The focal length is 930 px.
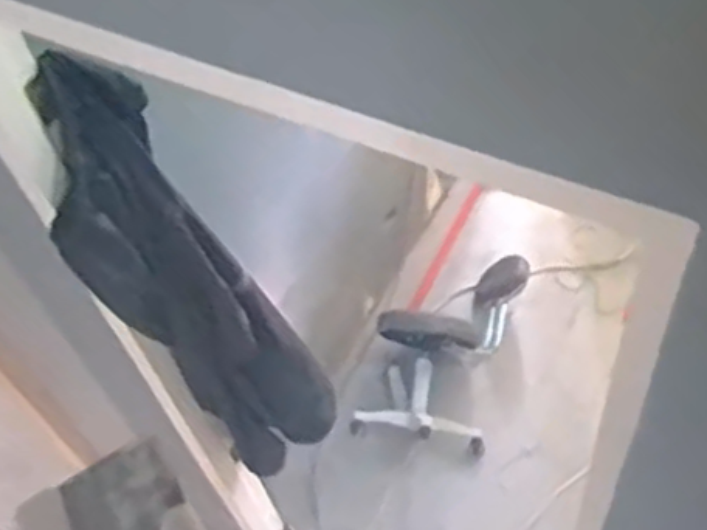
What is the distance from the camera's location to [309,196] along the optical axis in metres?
2.049

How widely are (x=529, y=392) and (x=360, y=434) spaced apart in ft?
1.738

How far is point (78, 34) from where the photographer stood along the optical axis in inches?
37.78

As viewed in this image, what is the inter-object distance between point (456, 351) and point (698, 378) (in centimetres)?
178.1

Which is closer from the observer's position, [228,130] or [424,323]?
[228,130]

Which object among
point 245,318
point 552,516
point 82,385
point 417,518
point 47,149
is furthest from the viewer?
point 417,518

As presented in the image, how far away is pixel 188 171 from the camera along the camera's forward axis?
1.816 meters

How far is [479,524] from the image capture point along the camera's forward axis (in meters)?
2.551

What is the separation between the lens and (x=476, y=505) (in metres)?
2.610

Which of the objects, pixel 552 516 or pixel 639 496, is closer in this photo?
pixel 639 496

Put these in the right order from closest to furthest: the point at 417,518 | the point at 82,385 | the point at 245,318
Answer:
the point at 245,318 → the point at 82,385 → the point at 417,518

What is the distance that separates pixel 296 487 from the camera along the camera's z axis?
102.07 inches

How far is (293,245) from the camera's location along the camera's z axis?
2124mm

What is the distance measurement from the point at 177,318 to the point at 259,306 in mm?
140

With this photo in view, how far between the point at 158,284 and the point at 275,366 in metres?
0.324

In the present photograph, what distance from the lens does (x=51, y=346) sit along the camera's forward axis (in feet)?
5.885

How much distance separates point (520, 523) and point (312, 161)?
1.189 metres

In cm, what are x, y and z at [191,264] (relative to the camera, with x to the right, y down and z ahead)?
(-25.3, 0.0, 151.6)

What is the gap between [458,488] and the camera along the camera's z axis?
2.690m

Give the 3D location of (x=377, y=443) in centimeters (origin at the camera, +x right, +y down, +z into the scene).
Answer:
(6.8, 49.9, 258.2)

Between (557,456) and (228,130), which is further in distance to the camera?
(557,456)

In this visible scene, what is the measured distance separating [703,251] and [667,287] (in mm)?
313

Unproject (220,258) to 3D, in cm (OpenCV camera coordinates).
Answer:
(-21.0, -1.0, 152.9)
